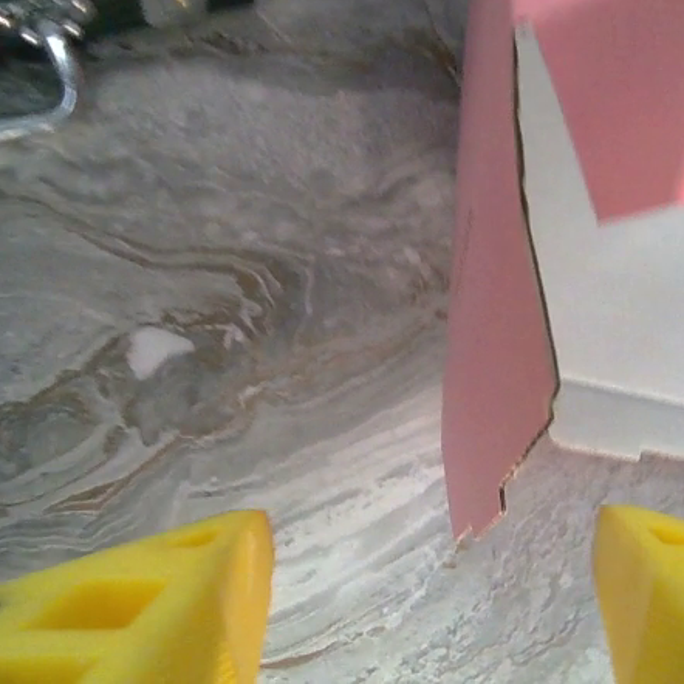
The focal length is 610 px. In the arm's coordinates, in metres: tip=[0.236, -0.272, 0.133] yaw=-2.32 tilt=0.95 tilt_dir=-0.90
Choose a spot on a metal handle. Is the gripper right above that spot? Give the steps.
Metal handle: at (68, 93)
Spot straight below the gripper: (358, 590)
Offset right in the picture ≈ -0.126 m
Offset up in the picture ≈ 0.175 m
Picture right, in the arm's axes = (cos(yaw), sin(yaw)) = (cos(-2.32), sin(-2.32)) = (-0.681, -0.732)
Picture up, in the arm's axes = (-sin(yaw), cos(yaw)) = (0.732, -0.681)
Move = offset right × picture right + offset up × picture up = -0.126 × (-0.681, -0.732) + 0.175 × (0.732, -0.681) = (0.214, -0.027) m
Goal = tip + move = (0.236, -0.272) + (0.214, -0.027) = (0.450, -0.299) m
Length of the move = √(0.214² + (-0.027)²) = 0.216 m
Lined up (within 0.02 m)? 0.216 ≥ 0.02, so no
